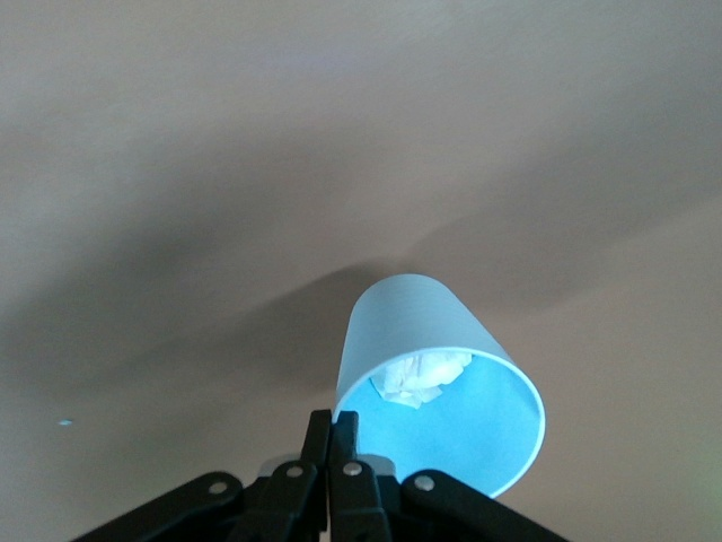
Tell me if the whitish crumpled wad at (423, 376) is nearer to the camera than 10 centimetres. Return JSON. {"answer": false}
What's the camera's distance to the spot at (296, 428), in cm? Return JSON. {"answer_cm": 32.2}
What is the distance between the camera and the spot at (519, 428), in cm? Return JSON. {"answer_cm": 16.7}
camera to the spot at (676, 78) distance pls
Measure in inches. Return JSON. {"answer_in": 8.9}
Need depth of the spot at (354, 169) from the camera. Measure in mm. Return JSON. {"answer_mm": 244}
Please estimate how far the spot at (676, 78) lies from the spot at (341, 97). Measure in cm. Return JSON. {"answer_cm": 17.6}
